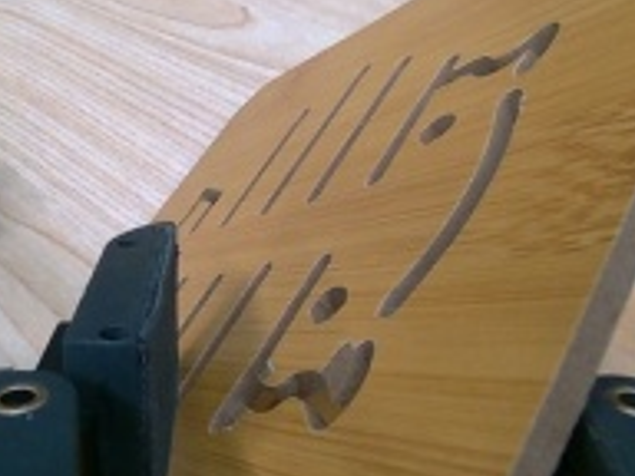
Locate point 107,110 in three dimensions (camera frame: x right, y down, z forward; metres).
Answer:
(-0.065, -0.040, 0.218)

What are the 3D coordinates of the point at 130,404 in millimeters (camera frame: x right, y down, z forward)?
(-22, 19, 81)

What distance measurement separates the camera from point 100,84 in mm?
224

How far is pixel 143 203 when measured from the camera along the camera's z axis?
19.7cm

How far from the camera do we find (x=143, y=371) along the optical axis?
0.081 m

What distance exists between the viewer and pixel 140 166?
0.204 meters

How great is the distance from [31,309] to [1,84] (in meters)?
0.090

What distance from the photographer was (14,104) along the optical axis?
0.731 ft

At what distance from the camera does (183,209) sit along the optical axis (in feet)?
0.614

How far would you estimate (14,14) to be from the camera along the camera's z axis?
0.808 ft

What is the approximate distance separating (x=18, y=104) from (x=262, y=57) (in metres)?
0.080

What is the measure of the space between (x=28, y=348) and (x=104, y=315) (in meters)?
0.104

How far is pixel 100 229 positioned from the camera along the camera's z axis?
0.193 meters

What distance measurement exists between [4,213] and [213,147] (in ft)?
0.208

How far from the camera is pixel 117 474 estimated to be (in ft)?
0.268

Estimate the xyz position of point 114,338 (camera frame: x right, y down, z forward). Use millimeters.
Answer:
(-24, 12, 81)
